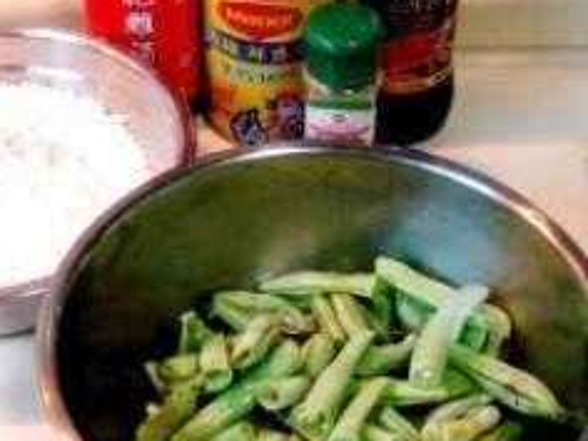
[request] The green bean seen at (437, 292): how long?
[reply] about 72 mm
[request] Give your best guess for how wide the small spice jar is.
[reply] about 35 mm
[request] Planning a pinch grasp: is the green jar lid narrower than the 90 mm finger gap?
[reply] yes
